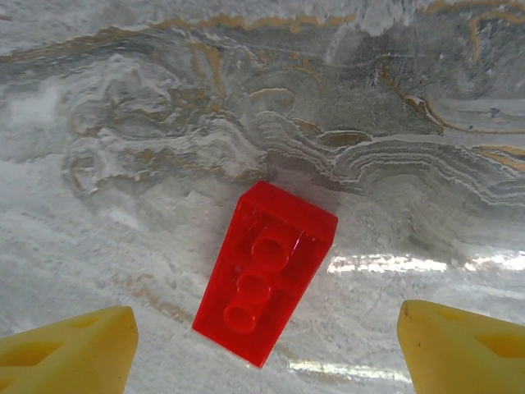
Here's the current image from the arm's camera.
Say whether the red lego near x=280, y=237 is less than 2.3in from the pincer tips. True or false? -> True
